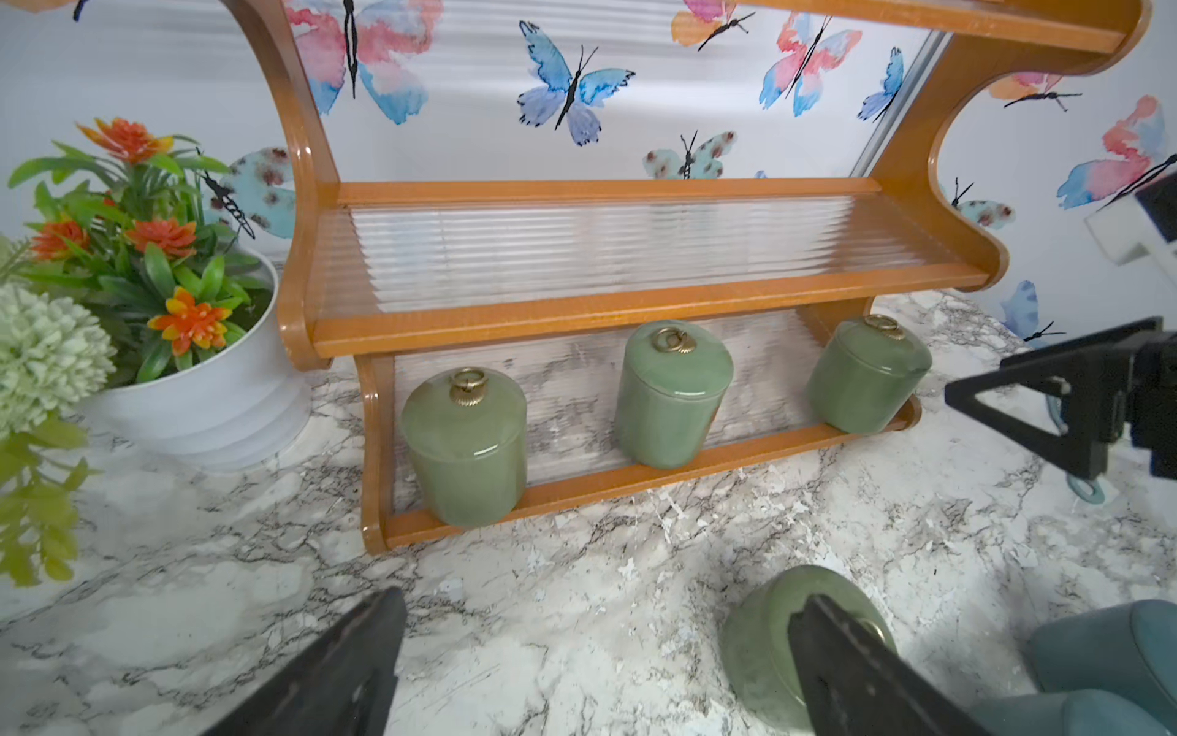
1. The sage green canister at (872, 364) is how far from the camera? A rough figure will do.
13 inches
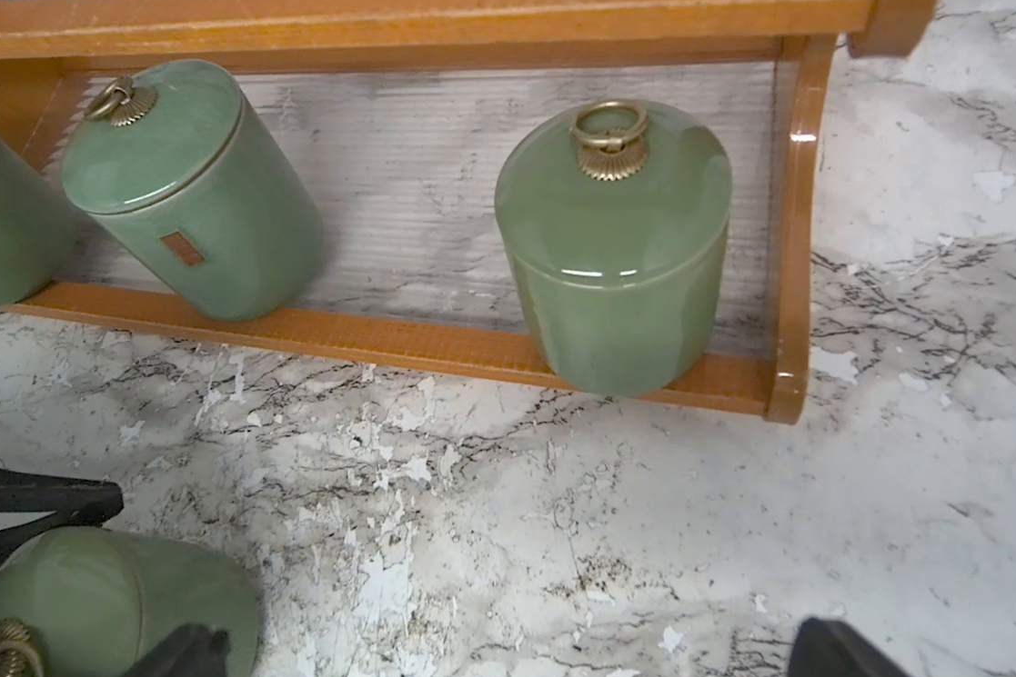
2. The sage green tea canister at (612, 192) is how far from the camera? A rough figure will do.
7 inches
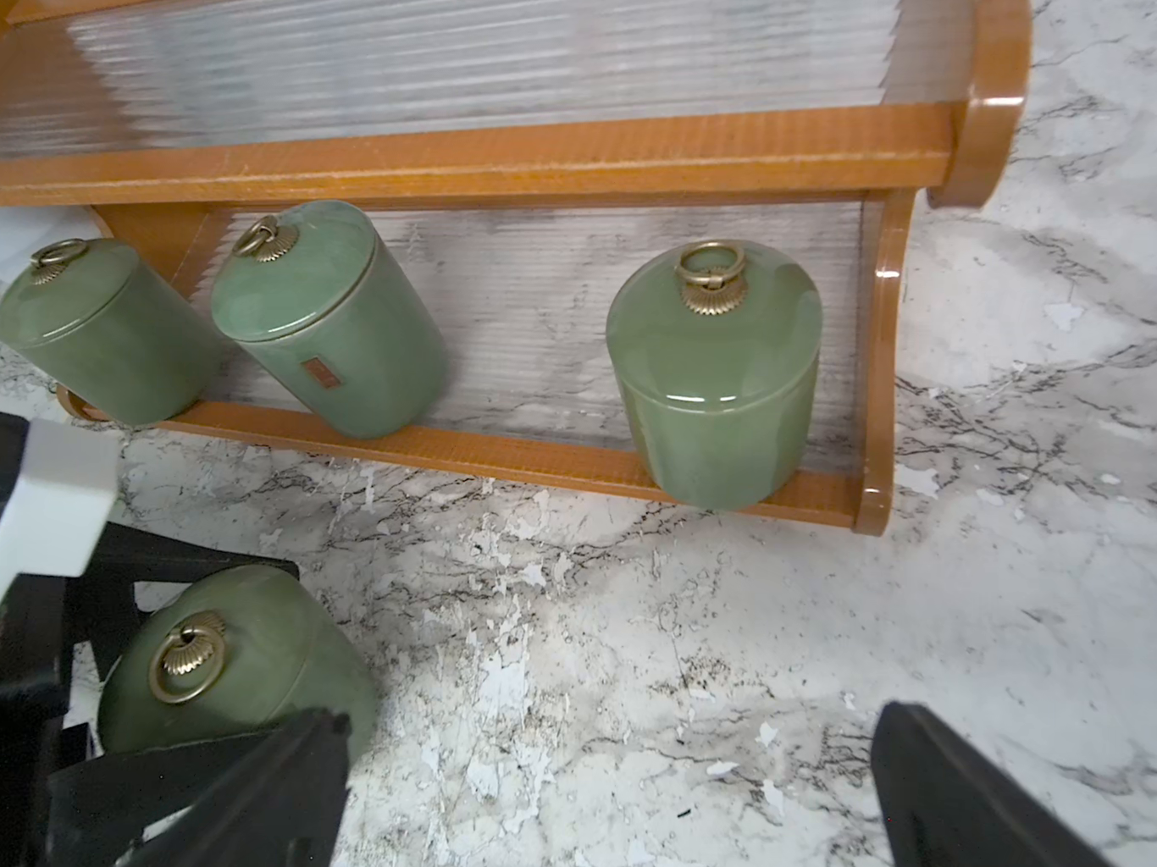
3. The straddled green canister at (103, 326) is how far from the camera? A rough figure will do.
11 inches
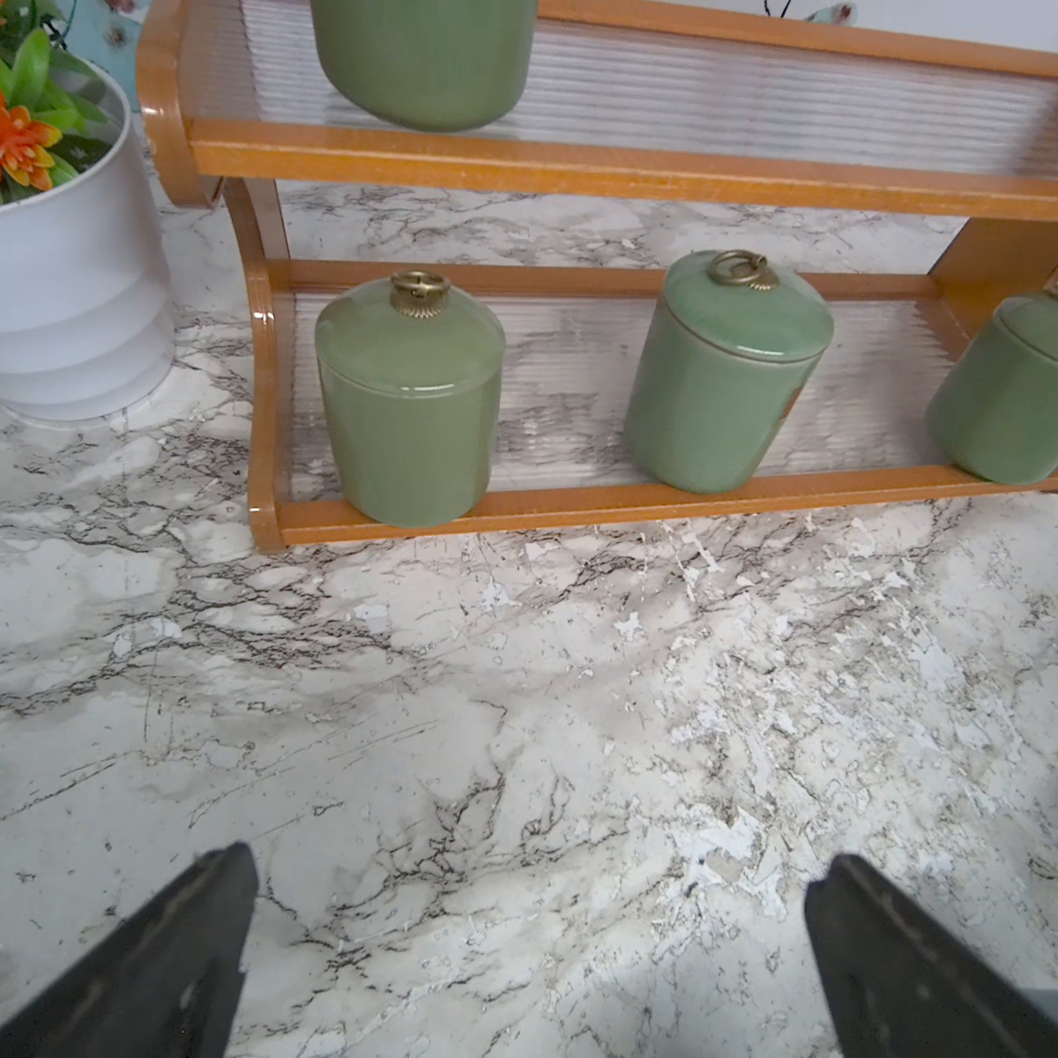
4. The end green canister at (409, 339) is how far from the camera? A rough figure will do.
9 inches
